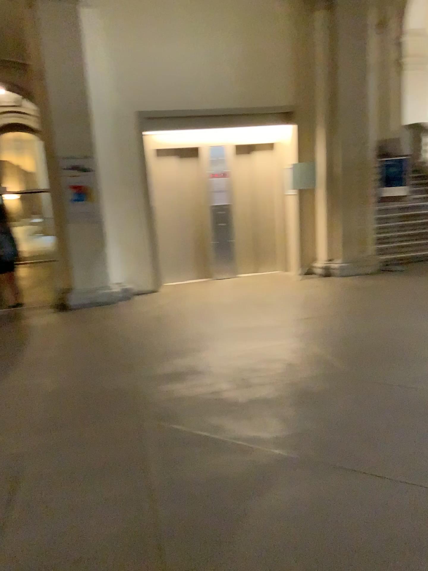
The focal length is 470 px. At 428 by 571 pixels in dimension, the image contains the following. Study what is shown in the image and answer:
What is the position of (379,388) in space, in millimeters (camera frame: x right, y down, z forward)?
(1217, 798, 3480)

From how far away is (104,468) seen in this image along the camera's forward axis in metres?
2.71

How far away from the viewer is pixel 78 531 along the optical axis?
2.23 metres

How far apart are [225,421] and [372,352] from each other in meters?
1.70

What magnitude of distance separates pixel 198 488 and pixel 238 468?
27cm

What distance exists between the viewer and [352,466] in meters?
2.58

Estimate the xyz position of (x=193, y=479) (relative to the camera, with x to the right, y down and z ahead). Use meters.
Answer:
(-0.10, 1.08, 2.56)

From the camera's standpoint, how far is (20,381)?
405 cm

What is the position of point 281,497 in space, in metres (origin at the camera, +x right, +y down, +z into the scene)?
(0.34, 1.09, 2.37)

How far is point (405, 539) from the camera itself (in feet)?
6.74

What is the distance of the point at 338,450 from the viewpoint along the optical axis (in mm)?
2730

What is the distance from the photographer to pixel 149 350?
468 cm

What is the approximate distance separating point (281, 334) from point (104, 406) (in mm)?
2071

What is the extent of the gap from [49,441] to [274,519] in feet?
5.17

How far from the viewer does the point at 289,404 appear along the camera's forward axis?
335 centimetres

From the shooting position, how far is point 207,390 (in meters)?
3.69
